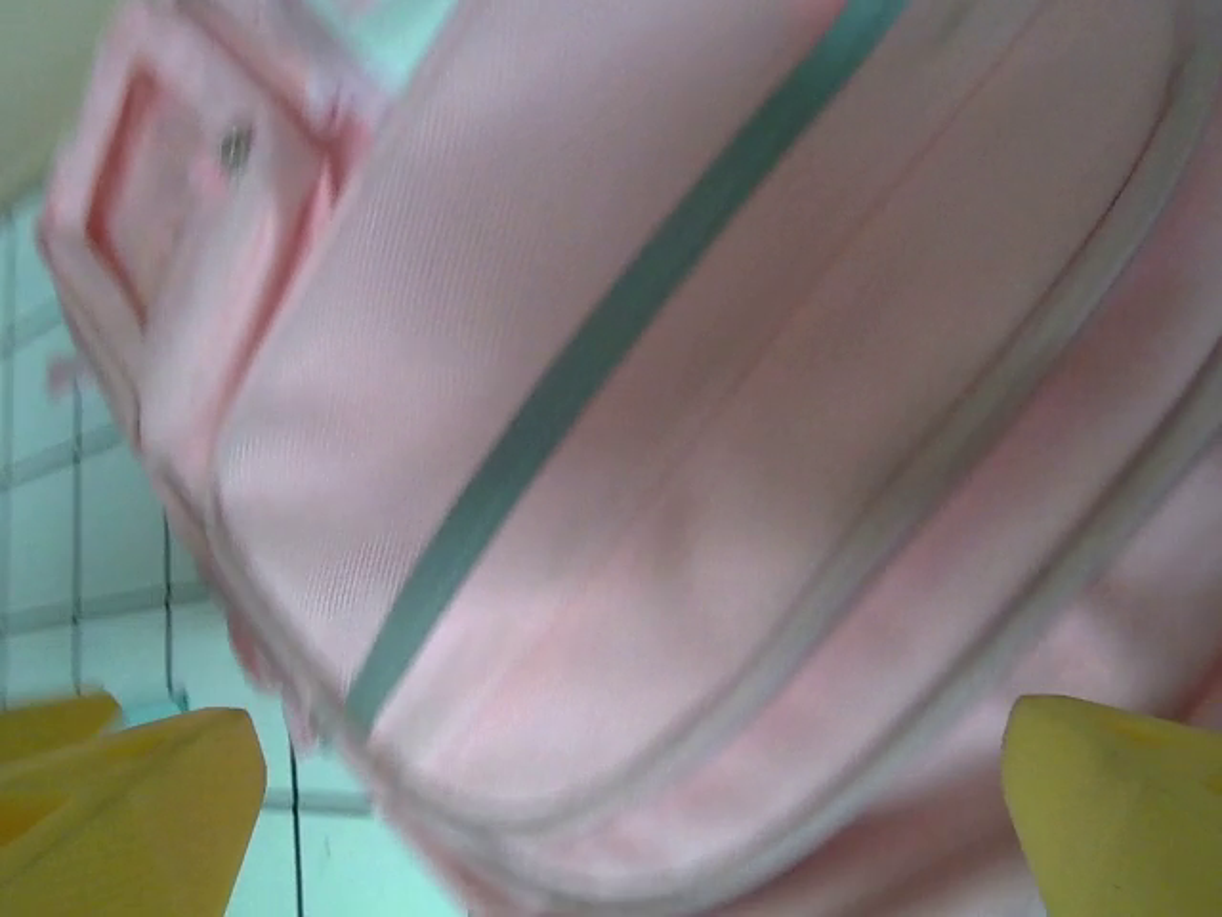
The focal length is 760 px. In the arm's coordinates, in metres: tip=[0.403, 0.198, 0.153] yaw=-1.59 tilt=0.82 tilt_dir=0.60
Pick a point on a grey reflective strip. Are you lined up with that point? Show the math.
Grey reflective strip: at (600, 344)
Going straight down, the gripper lands at: (787, 693)
Offset right in the image: about -0.026 m
Offset up in the image: about 0.067 m
Image right, in the arm's axes = (cos(yaw), sin(yaw)) = (cos(-1.59), sin(-1.59)) = (-0.019, -1.000)
Image up, in the arm's axes = (-sin(yaw), cos(yaw)) = (1.000, -0.019)
Move = offset right * image right + offset up * image up = -0.026 * (-0.019, -1.000) + 0.067 * (1.000, -0.019) = (0.067, 0.025) m
New position = tip + move = (0.403, 0.198) + (0.067, 0.025) = (0.470, 0.223) m
Length of the move = sqrt(0.067^2 + 0.025^2) = 0.072 m
Lined up (within 0.02 m)? 0.072 >= 0.02, so no
